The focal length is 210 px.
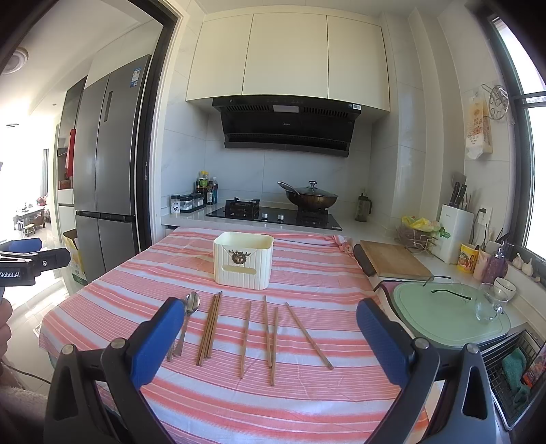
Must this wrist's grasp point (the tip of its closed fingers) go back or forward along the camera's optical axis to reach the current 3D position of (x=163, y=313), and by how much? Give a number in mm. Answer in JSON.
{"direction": "back", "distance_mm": 37}

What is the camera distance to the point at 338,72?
35.51 inches

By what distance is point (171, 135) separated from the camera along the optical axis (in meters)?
1.032

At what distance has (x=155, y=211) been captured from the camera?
1.037 metres

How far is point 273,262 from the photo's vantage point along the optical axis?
2.498 ft

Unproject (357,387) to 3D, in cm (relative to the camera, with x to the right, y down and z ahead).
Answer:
(15.4, 26.2, 27.0)

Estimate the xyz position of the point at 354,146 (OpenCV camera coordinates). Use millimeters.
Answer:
(627, -663, 1357)

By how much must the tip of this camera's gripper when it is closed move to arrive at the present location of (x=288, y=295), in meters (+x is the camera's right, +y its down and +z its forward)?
(0.051, 0.128, 0.433)

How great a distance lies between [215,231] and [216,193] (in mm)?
644

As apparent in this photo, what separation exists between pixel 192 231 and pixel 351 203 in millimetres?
1125

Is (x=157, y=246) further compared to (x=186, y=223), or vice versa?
(x=186, y=223)

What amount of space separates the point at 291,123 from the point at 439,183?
959 mm

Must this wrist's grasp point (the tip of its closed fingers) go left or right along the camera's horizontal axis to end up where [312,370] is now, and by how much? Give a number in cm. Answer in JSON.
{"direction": "right", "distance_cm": 7.7}

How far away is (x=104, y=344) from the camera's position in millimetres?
282

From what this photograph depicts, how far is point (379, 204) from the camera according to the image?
3.807 ft

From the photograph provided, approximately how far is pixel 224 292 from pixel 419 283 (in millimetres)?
561

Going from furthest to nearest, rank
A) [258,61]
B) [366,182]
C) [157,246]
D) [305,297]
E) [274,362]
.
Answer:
[366,182], [258,61], [157,246], [305,297], [274,362]

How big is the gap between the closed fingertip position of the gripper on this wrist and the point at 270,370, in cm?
27.4

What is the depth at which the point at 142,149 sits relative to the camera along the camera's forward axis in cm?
91.0

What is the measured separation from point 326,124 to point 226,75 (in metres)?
0.713

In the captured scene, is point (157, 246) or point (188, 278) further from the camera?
point (157, 246)

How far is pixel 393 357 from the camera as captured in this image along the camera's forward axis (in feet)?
0.220

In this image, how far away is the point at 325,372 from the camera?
0.312 meters

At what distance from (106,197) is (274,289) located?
126.5cm

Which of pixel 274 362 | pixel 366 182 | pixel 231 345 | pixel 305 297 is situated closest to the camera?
pixel 274 362

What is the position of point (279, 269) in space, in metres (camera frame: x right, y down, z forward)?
(0.035, 0.115, 0.705)

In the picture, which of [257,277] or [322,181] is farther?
[322,181]
